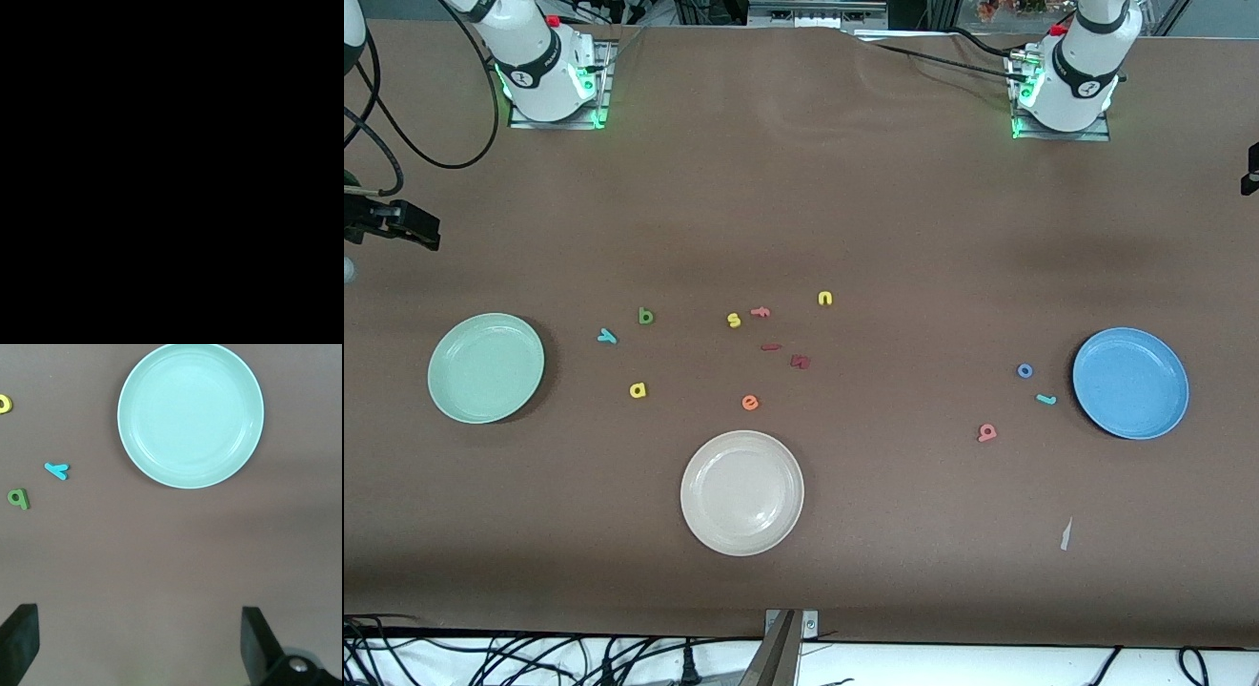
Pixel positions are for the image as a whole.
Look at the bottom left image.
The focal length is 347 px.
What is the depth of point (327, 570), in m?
0.563
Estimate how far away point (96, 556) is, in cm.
54.5
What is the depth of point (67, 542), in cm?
53.8
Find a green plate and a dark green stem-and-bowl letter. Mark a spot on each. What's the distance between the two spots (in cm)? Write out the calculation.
Green plate: pixel (189, 414), depth ≈ 48.6 cm
Dark green stem-and-bowl letter: pixel (18, 497), depth ≈ 51.1 cm
Difference across the image ≈ 27.8 cm
Depth difference = 51.1 − 48.6 = 2.5 cm
Distance = √(difference across the image² + depth difference²) = √(27.8² + 2.5²) = 27.9 cm
